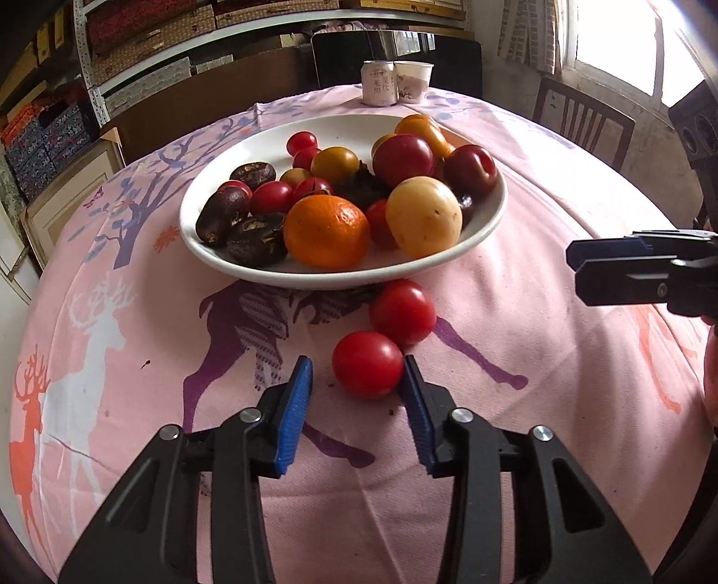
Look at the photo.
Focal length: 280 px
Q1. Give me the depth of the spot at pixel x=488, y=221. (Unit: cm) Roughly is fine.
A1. 14

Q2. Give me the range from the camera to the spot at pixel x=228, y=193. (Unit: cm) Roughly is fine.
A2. 15

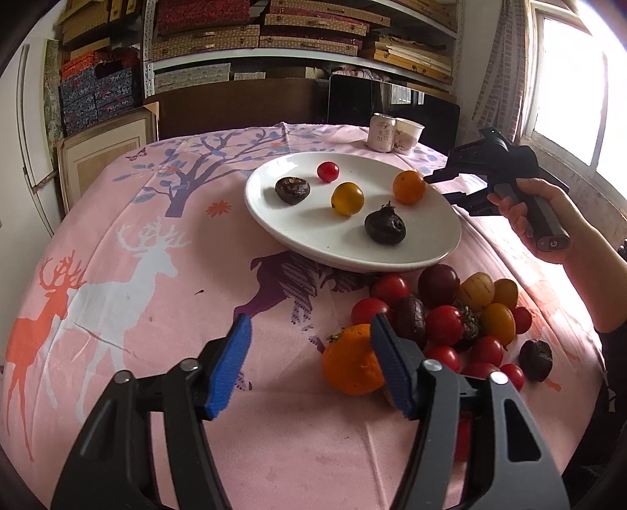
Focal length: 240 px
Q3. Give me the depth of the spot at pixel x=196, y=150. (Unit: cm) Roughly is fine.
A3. 44

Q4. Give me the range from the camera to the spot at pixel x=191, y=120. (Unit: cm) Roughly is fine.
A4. 94

